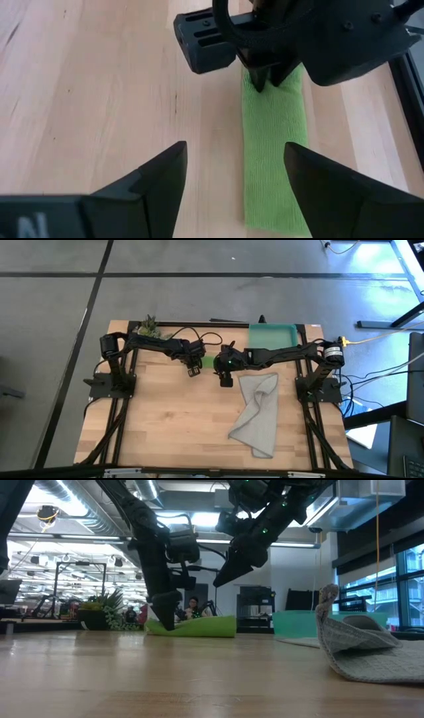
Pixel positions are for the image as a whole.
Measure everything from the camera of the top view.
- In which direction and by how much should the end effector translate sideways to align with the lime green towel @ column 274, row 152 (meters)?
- Around 0.055 m to the right.
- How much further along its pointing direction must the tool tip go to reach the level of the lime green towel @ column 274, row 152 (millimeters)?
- 102 mm.
